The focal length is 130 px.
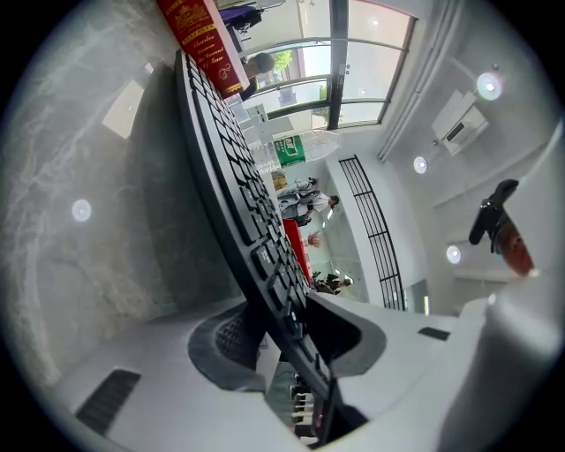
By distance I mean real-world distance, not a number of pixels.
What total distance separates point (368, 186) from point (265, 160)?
185.22 inches

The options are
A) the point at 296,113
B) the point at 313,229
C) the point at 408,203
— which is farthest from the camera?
the point at 313,229

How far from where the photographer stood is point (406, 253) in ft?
10.612

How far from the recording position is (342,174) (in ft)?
13.146

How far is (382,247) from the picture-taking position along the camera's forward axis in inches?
136.19

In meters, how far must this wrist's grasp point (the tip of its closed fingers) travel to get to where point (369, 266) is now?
4.253

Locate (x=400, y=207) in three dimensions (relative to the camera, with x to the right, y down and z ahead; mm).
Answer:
(3767, -563, 3510)

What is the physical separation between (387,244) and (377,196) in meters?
1.557

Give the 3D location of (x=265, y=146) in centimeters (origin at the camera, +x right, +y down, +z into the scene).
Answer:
(-3.7, -15.9, 25.2)

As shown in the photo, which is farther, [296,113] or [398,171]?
[398,171]

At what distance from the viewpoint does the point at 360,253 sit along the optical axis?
3499 mm

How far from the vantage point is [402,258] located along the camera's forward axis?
3.251 metres

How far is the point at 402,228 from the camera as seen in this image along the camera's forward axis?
3.398 m

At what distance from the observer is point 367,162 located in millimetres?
3982

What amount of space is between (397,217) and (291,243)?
13.668 ft

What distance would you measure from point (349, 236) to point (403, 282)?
2290 millimetres

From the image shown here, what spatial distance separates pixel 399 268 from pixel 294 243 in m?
4.092

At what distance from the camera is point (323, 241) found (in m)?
5.791

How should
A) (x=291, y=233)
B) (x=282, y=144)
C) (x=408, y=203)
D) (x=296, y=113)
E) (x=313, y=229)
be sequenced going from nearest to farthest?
(x=282, y=144) < (x=291, y=233) < (x=296, y=113) < (x=408, y=203) < (x=313, y=229)

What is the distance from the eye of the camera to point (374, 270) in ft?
10.924

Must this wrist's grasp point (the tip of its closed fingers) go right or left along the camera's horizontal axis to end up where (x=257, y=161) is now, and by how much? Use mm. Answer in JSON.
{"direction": "left", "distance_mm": 61}

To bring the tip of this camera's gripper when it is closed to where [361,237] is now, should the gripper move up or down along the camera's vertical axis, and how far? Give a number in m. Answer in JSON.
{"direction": "down", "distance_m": 0.340}

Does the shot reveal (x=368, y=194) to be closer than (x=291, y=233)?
No

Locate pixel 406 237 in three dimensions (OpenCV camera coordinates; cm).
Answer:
(383.8, 42.2, 331.4)

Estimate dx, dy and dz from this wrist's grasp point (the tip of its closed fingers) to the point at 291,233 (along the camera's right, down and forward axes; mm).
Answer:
(73, 35, 1185)

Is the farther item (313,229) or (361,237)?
(313,229)

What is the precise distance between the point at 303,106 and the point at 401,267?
16.985 ft
